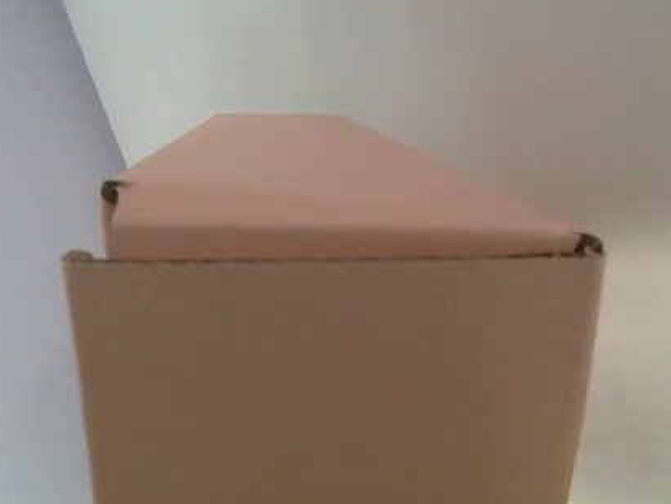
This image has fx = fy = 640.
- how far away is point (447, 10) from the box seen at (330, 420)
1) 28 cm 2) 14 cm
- 2)
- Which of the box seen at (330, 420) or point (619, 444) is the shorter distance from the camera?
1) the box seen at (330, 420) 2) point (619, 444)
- 1)
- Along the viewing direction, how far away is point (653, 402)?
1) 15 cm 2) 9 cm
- 1)
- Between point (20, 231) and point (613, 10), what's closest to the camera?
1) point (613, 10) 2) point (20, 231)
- 1)
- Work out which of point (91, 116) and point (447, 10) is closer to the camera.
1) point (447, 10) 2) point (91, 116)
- 1)
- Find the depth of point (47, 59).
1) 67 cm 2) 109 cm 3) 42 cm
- 1)
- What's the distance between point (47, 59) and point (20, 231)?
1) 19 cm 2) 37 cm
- 1)
